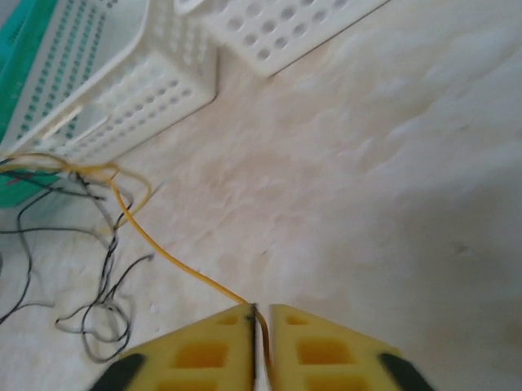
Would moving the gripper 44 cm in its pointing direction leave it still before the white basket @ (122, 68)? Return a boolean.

False

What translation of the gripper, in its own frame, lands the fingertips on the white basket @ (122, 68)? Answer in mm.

You'd move 101 mm to the left, 57 mm up and 182 mm forward.

